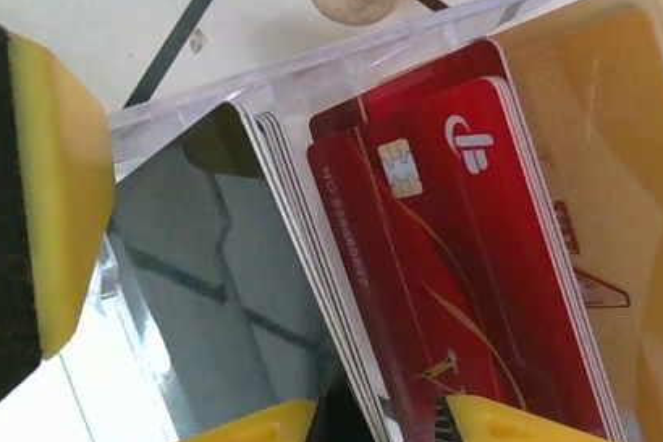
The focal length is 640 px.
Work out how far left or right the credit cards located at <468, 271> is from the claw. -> Close to 0.6 inches to the right.
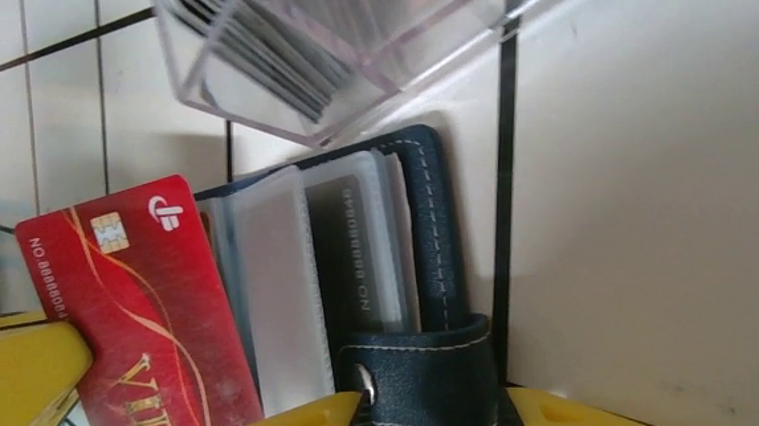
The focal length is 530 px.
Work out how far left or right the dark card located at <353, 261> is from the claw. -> Close to 0.7 inches to the left.
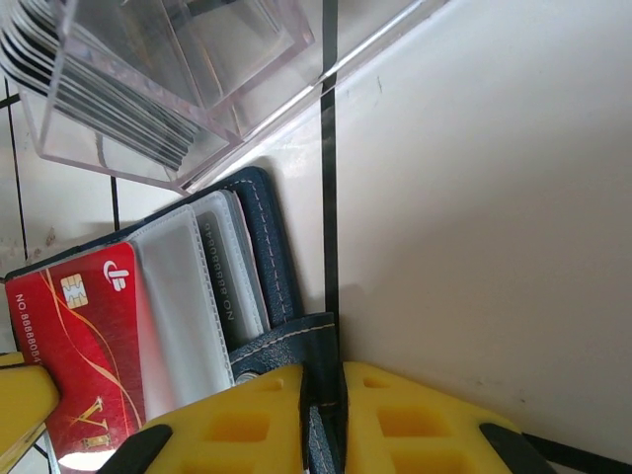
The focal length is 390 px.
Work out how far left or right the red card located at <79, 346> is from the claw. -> Close to 3.3 inches to the left.
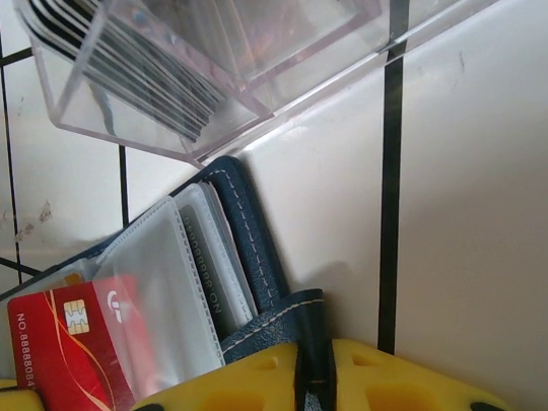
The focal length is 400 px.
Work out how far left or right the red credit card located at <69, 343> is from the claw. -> Close to 3.3 inches to the left.
